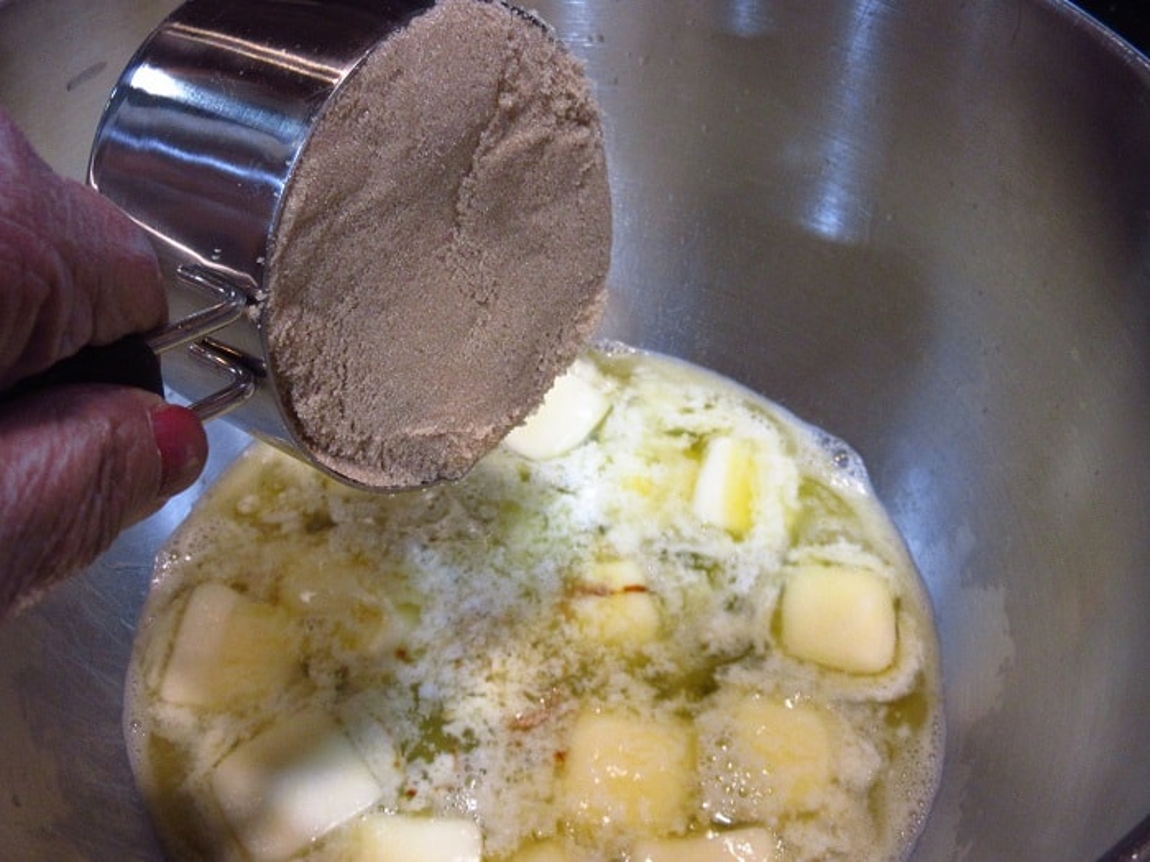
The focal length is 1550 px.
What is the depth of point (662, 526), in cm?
35.8
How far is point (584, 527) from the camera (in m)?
0.358
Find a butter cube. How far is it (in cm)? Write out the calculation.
Position in the image: (293, 785)
Edges: (225, 816), (357, 752)
Apparent span = √((357 − 225)² + (816 − 752)²) = 147 px
Physical span ≈ 2.9 cm
Depth = focal length × physical span / apparent span = 1550 × 2.9 / 147 = 30.6 cm
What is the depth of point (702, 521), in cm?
35.9
